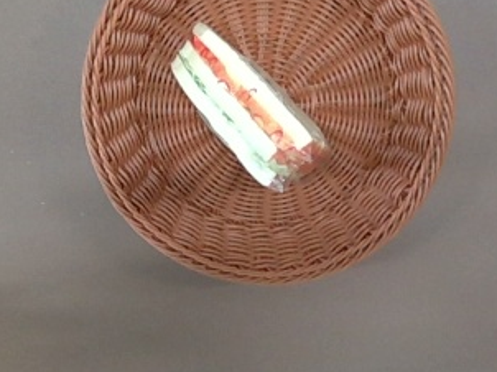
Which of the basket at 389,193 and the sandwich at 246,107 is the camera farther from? The basket is further.
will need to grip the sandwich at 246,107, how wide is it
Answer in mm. My estimate is 55mm.
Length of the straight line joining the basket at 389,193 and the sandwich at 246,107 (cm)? Approximately 15.5cm.
